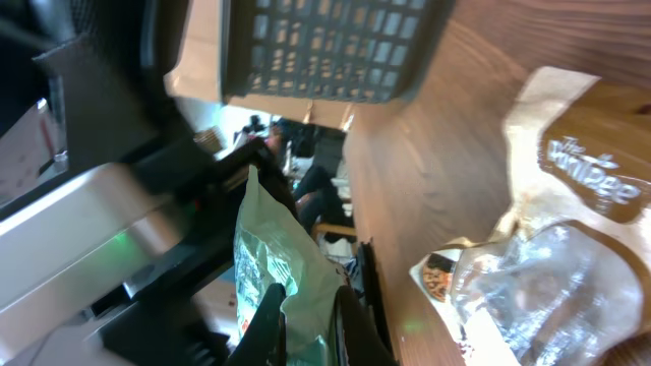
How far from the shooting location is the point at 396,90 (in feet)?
1.57

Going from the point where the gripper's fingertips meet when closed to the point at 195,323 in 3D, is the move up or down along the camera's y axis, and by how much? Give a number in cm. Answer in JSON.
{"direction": "down", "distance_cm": 2.6}

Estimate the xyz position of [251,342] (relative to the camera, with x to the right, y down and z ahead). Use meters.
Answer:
(-0.013, 0.030, 0.062)

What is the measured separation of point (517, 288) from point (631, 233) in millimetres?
74

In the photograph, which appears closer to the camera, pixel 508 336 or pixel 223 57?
pixel 508 336

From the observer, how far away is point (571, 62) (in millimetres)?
236

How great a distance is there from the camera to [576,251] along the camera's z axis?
0.18m

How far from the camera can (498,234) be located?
0.894 ft

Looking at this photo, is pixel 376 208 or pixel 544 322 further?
pixel 376 208

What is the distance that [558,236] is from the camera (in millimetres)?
192

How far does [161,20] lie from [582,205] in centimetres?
21.9

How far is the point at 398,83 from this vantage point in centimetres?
47.1

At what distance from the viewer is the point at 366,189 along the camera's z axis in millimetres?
662

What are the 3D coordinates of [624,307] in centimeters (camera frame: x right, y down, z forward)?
(14.9, 6.3, 16.3)

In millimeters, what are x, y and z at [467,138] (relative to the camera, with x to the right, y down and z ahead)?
(152, -45, 347)

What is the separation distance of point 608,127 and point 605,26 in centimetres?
9.1

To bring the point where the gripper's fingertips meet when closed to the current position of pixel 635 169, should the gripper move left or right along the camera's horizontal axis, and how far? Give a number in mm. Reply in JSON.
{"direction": "right", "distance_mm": 148}

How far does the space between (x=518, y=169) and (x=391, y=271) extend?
11.68 inches

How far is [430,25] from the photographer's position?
426 mm

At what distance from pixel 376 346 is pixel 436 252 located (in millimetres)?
252

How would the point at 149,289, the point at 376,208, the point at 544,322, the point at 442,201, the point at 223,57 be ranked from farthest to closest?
the point at 376,208
the point at 223,57
the point at 442,201
the point at 544,322
the point at 149,289

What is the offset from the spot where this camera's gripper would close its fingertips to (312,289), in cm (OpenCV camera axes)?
(-0.2, -0.7, -1.1)

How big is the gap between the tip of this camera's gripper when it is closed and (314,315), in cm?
2.1

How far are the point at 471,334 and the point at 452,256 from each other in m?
0.07

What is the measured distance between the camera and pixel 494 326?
22.1 centimetres

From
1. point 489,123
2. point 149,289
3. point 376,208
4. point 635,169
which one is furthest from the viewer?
point 376,208

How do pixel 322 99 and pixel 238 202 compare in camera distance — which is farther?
pixel 322 99
